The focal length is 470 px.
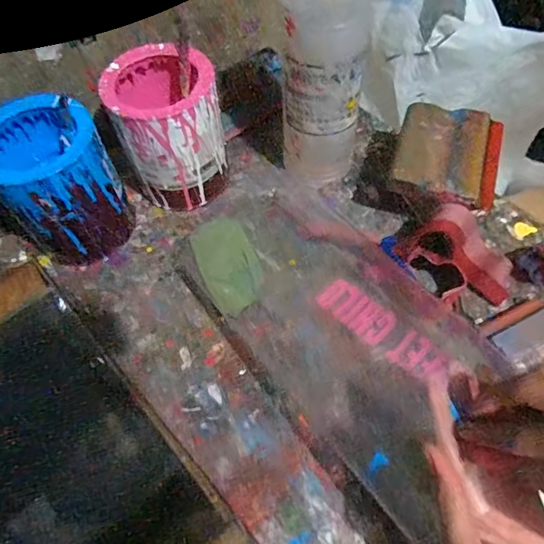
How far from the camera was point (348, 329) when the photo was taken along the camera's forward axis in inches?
17.84

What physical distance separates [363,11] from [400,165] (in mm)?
146

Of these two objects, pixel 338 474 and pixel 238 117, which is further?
pixel 238 117

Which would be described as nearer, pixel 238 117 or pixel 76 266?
pixel 76 266

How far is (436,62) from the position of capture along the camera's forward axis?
67.8 cm

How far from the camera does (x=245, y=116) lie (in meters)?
0.599

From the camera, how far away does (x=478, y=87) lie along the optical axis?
68.8 cm

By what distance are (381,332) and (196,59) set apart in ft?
1.055

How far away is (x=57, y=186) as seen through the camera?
1.357 feet

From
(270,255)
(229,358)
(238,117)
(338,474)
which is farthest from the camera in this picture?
(238,117)

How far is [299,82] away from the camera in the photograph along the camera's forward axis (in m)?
0.443

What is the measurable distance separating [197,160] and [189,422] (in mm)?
260

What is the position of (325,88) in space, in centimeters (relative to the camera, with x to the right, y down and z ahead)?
(5.0, -17.1, 43.7)

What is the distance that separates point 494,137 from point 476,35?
23.6 cm

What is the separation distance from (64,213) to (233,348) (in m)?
0.203

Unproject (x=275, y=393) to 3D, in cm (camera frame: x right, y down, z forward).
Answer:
(0.3, 11.1, 42.7)

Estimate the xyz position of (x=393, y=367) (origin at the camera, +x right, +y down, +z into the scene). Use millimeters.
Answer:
(111, 87, 429)

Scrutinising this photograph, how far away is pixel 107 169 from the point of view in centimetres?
46.1

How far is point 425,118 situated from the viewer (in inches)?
19.74

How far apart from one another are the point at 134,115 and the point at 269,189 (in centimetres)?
17.8

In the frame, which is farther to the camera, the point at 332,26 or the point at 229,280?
the point at 229,280

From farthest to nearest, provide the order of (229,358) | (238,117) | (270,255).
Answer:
1. (238,117)
2. (270,255)
3. (229,358)

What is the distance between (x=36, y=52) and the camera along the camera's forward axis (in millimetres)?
489
